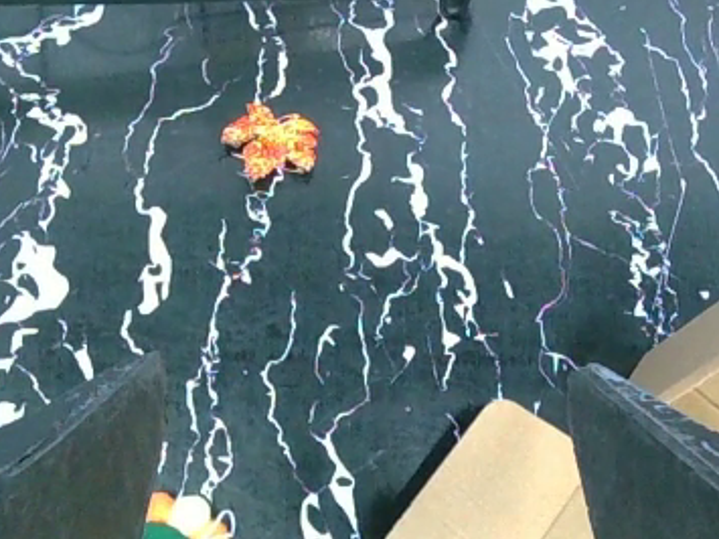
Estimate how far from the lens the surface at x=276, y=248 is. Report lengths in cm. 37.9
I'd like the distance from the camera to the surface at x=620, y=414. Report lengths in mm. 123
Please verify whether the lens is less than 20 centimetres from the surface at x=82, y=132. no
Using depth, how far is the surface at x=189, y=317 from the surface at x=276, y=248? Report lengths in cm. 5.2
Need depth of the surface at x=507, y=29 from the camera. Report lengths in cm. 43.1
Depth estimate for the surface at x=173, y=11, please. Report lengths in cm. 41.4
